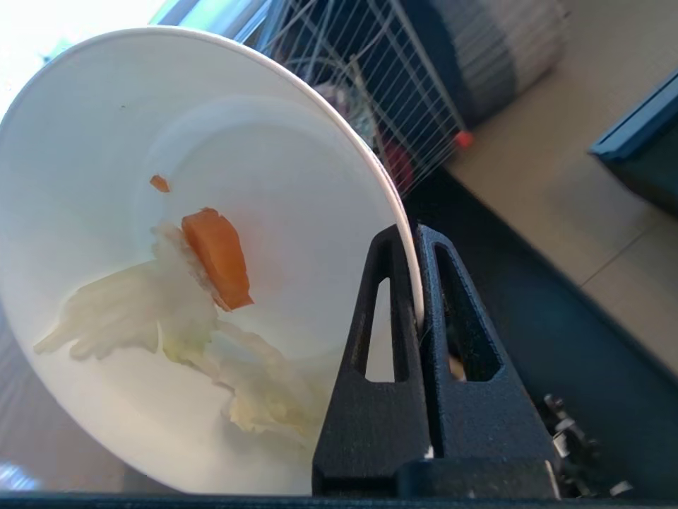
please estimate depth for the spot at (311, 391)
Roughly 6.3 in.
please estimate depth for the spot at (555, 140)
Roughly 39.1 in.
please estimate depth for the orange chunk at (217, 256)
Roughly 6.2 in.
